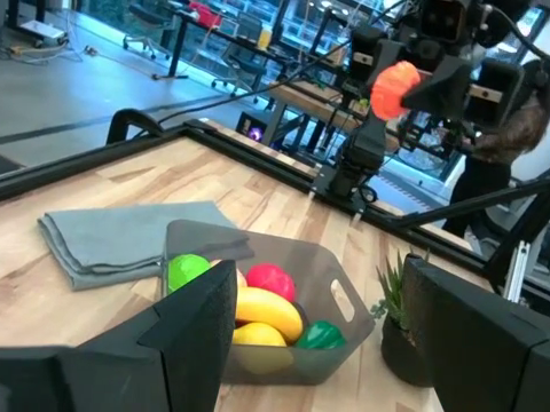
Tell me the distance from the viewpoint to the yellow banana seen at 260,308. Use inches. A rough figure will do. Leave out the unit. 14
What's the camera depth reading for the point at 80,330, in inches? A rough figure will do. Leave out the unit. 13
Which one is closer to the lens, the point at 480,232 or the point at 67,342, in this image? point at 67,342
